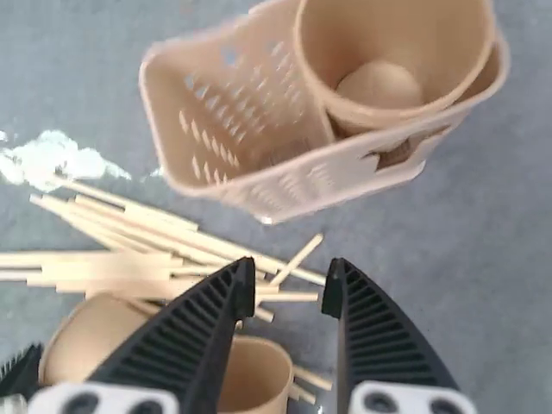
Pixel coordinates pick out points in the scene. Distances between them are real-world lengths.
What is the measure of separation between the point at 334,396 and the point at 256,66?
23.9 centimetres

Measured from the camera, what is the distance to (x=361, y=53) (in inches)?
8.49

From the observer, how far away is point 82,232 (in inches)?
13.57

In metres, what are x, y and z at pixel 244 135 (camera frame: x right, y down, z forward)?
(-0.030, -0.053, 0.289)

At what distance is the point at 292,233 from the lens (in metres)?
0.318

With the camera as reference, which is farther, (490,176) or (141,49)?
(141,49)

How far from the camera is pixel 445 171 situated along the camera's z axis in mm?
308

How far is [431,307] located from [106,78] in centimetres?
34.9

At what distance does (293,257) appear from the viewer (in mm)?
314

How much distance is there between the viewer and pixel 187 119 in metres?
0.212

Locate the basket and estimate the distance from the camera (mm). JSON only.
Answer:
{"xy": [251, 129], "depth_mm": 287}

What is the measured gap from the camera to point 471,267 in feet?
0.962

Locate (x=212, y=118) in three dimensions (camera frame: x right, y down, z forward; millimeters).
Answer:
(-45, -55, 243)

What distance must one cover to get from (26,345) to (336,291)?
1.103 feet

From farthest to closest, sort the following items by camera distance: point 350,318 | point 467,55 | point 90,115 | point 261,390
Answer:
point 90,115, point 261,390, point 467,55, point 350,318

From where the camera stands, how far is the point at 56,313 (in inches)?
13.22

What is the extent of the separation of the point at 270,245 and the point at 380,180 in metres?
0.102
